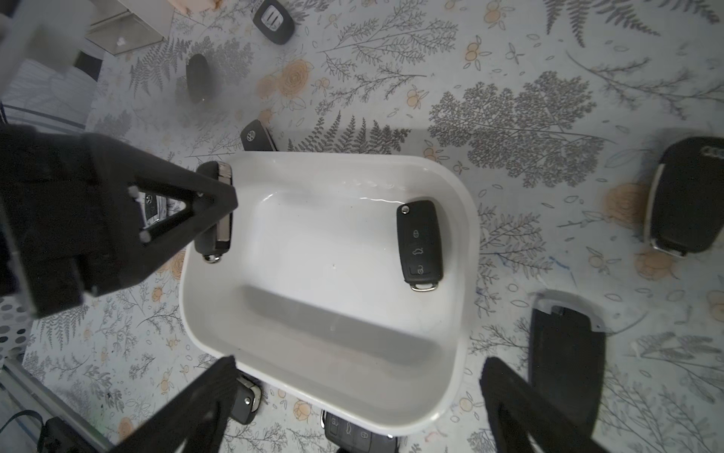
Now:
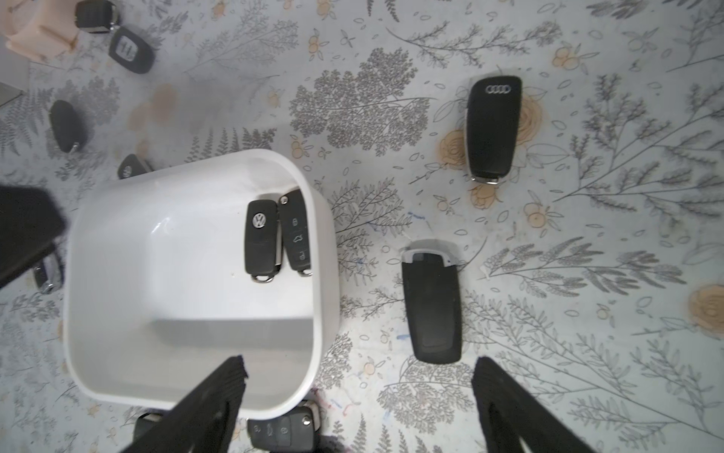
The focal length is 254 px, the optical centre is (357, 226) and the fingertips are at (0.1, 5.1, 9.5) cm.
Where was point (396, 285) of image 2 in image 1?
[517, 329]
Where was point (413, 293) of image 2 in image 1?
[547, 348]
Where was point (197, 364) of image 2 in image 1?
[285, 341]
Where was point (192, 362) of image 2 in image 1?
[279, 338]
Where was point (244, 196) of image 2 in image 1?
[364, 192]
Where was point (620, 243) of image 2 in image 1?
out of view
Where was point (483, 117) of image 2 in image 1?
[686, 179]
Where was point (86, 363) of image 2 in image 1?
[192, 307]
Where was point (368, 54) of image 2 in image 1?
[537, 75]
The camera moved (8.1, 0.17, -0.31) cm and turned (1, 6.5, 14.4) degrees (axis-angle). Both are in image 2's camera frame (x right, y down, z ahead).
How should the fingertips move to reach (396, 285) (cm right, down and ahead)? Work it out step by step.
Same point in image 1: (517, 329)
Lens distortion: small
Corrected for the turn = (517, 329) rotated by (-1, -6.5, -14.4) degrees = (500, 290)
Shift in x = 500 − 396 = 104 px
Pixels from centre = 500 − 357 = 143 px
Depth = (focal length × move right − pixels from centre × move ahead) / shift = (254 × 8.1 − 143 × (-0.31)) / 104 = (2057.4 − (-44.33)) / 104 = 2101.73 / 104 = 20.2 cm
Right of the camera ≈ 3.1 cm
Down from the camera ≈ 4.3 cm
Offset = (right, down, depth) − fingertips = (3.1, 4.3, 20.2) − (0.1, 5.1, 9.5) = (3.0, -0.8, 10.7) cm
Between the fingers? no
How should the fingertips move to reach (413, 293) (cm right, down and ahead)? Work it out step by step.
Same point in image 1: (547, 348)
Lens distortion: small
Corrected for the turn = (547, 348) rotated by (-1, -6.5, -14.4) degrees = (529, 299)
Shift in x = 529 − 413 = 116 px
Pixels from centre = 529 − 357 = 172 px
Depth = (focal length × move right − pixels from centre × move ahead) / shift = (254 × 8.1 − 172 × (-0.31)) / 116 = (2057.4 − (-53.32)) / 116 = 2110.72 / 116 = 18.2 cm
Right of the camera ≈ 4.0 cm
Down from the camera ≈ 4.5 cm
Offset = (right, down, depth) − fingertips = (4.0, 4.5, 18.2) − (0.1, 5.1, 9.5) = (3.9, -0.6, 8.7) cm
Between the fingers? no
